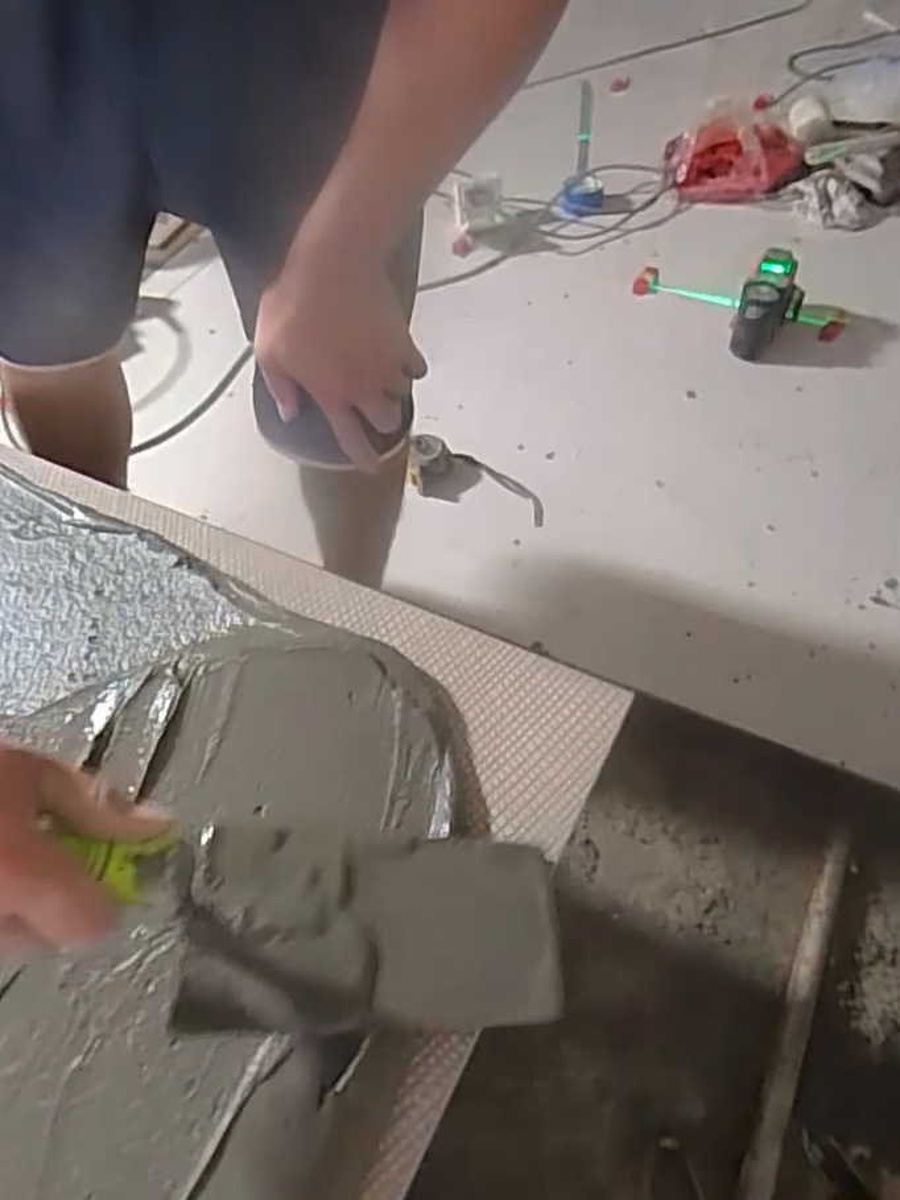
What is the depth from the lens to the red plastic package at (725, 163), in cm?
144.1
